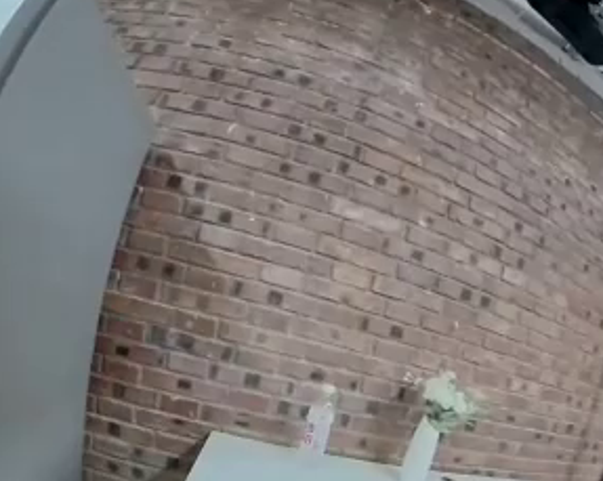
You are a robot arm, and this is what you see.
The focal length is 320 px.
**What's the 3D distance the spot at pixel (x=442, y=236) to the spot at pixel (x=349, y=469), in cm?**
About 74.4 cm.

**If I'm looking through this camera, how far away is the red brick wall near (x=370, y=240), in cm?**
About 90.7 cm.

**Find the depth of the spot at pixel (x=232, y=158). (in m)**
About 0.910 m.

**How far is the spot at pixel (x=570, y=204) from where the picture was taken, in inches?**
About 41.6 in.

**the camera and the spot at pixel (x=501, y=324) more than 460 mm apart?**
Yes.

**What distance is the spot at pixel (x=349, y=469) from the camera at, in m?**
About 0.682 m.

